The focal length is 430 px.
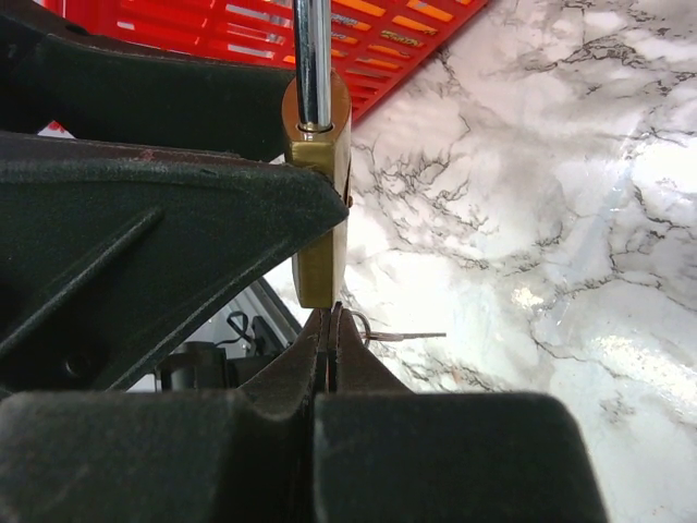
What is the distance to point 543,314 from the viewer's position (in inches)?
9.74

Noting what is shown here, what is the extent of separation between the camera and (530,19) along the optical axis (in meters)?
0.258

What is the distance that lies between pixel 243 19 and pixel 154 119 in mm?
147

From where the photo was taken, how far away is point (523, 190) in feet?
0.855

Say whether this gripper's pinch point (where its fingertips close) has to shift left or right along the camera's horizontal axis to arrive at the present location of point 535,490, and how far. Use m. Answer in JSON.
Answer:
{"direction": "right", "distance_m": 0.019}

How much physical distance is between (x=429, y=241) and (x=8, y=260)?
273 millimetres

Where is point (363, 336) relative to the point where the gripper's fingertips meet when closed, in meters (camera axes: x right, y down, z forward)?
(0.017, 0.046, 0.238)

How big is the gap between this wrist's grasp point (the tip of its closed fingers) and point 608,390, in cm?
16.1

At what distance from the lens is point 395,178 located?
359mm

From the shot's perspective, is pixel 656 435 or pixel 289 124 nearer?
pixel 289 124

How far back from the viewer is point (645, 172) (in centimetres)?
20.6

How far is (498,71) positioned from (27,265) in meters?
0.280

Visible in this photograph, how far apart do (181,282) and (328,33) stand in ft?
0.193

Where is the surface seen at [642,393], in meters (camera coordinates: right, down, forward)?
(0.141, 0.063, 0.205)

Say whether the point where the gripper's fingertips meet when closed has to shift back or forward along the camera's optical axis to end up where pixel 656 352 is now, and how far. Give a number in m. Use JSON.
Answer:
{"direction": "forward", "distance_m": 0.051}

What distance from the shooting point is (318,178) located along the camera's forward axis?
0.083m

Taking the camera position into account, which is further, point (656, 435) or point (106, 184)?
point (656, 435)

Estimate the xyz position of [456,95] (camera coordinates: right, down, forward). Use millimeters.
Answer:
(76, -121, 306)

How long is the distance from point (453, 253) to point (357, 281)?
0.386ft

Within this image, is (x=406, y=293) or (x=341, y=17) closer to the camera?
(x=341, y=17)

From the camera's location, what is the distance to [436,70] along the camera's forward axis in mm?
323

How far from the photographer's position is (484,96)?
28.6 cm

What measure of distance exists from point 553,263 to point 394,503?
24.3cm

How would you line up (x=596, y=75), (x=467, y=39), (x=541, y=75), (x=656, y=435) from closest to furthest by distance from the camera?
1. (x=656, y=435)
2. (x=596, y=75)
3. (x=541, y=75)
4. (x=467, y=39)

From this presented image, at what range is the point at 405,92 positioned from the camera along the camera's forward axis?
0.351 m

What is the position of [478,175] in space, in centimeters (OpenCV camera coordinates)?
(8.6, -5.9, 28.8)

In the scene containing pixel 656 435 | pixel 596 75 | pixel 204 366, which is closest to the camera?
pixel 656 435
